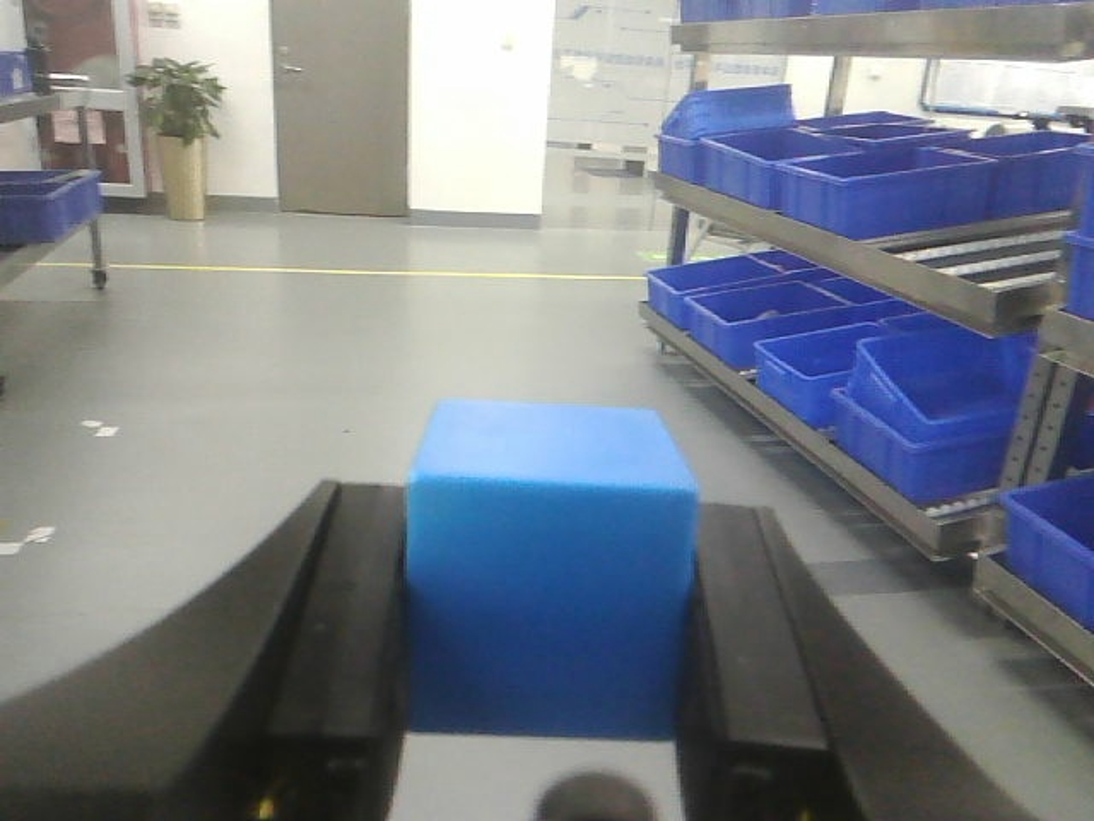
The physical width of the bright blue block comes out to three centimetres.
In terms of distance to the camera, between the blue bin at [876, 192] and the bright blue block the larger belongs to the blue bin.
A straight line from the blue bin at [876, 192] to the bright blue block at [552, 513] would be two hundred twenty-four centimetres long.
